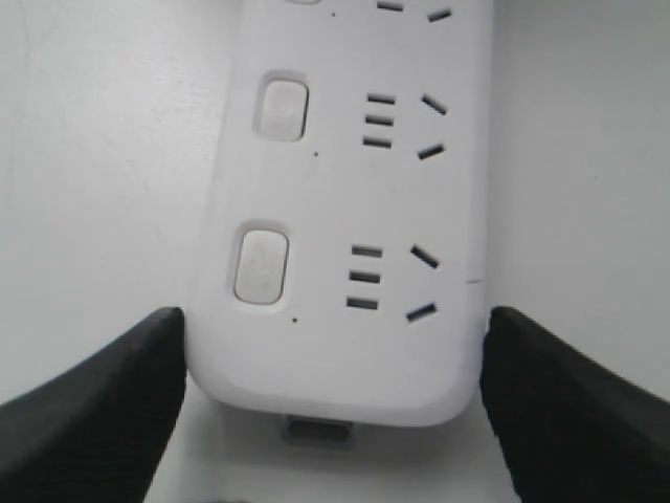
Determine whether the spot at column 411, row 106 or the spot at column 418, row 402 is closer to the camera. The spot at column 418, row 402
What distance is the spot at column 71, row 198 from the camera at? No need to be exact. About 157 millimeters
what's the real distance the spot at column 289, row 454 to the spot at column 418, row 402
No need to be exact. About 45 millimeters
